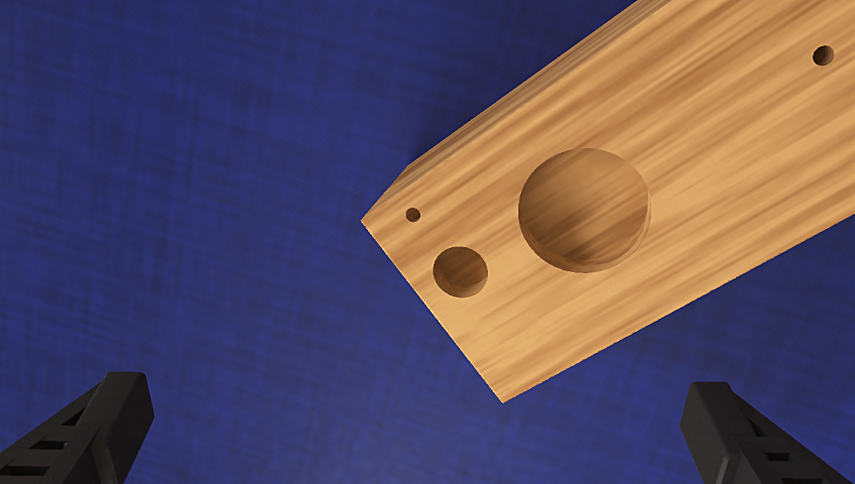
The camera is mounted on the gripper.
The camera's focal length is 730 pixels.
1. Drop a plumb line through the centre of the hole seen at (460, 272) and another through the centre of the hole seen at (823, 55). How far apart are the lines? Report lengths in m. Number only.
0.11
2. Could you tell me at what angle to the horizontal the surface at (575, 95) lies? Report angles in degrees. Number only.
0
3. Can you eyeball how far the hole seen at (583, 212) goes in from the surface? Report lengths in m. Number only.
0.01
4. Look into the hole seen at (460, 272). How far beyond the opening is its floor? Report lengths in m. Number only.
0.01
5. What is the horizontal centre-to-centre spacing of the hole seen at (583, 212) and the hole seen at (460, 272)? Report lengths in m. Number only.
0.04
